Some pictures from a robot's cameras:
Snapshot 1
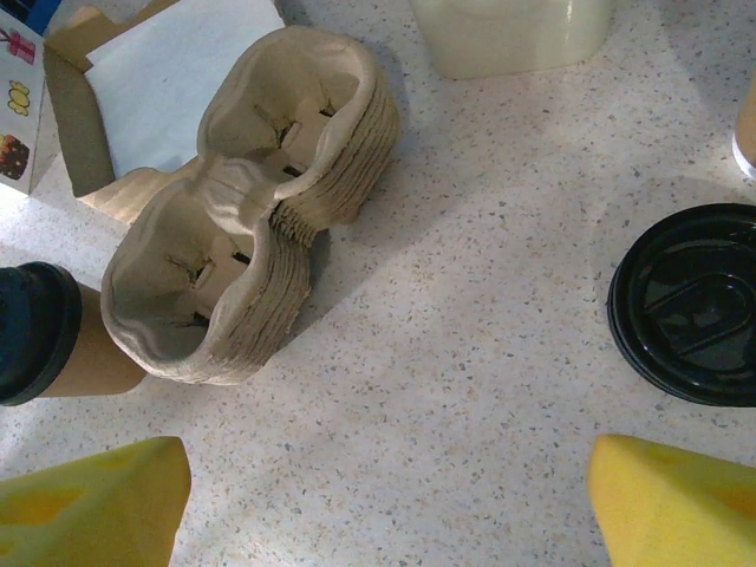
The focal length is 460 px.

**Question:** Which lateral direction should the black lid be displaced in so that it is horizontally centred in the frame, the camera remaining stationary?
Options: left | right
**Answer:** right

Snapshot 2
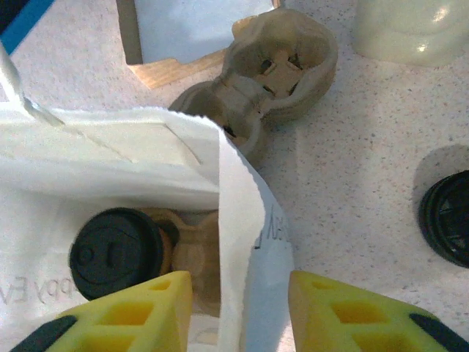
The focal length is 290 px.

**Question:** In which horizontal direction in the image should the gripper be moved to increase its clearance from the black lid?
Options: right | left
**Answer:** left

